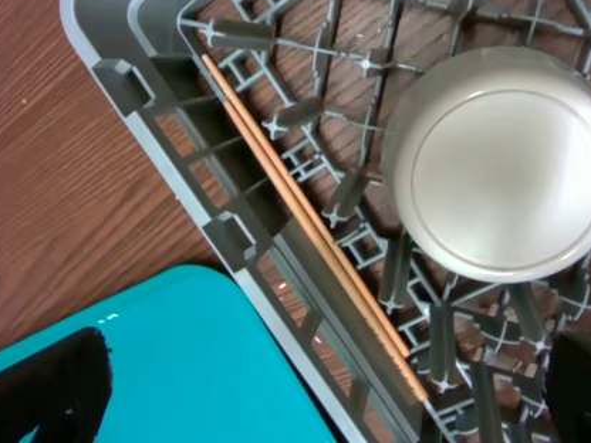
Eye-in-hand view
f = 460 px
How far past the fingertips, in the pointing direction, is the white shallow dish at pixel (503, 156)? Looks like 11.4 centimeters.
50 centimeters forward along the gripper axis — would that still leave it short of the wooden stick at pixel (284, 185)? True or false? False
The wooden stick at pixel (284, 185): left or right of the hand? That's left.
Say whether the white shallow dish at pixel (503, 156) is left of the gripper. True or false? False
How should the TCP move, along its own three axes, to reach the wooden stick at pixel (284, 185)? It's 2.9 centimeters left, 5.5 centimeters down and 20.4 centimeters forward.
